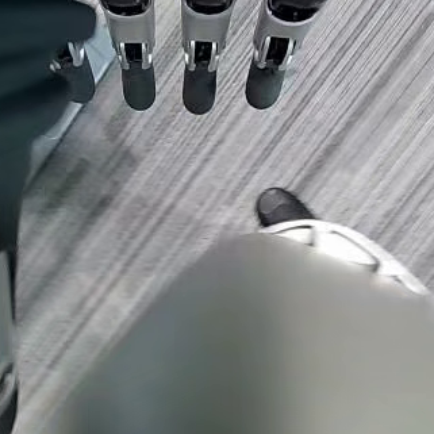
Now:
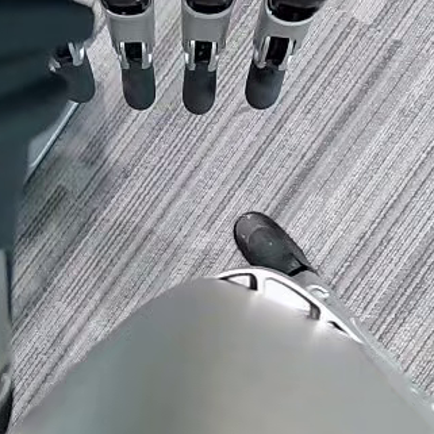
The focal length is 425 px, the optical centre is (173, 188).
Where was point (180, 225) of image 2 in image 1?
[202, 200]
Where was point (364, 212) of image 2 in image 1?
[391, 190]
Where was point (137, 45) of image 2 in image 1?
on the gripper
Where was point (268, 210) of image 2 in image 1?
[291, 186]
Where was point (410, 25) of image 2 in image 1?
out of view
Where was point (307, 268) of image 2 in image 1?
hidden
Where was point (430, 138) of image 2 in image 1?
out of view
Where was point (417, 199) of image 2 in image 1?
out of view
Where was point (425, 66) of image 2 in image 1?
out of view
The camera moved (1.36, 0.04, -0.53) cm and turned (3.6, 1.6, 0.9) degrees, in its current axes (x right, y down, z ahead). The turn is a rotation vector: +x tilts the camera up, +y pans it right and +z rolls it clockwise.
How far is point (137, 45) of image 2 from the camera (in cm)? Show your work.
In image 1: it moves with the camera, so can't triangulate
Depth by eye: about 15.8 cm
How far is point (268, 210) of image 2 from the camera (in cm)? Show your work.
In image 1: (291, 186)
Lens distortion: small
Without the rotation = (291, 186) rotated by (-3.6, -1.6, -0.9) degrees = (279, 211)
Parallax in x = 279 - 268 = 11 px
Pixels from centre = 279 - 173 = 106 px
Depth = (focal length * move right - pixels from centre * move ahead) / parallax = (425 * 1.36 - 106 * (-0.53)) / 11 = (578 - (-56.18)) / 11 = 634.18 / 11 = 57.7 cm
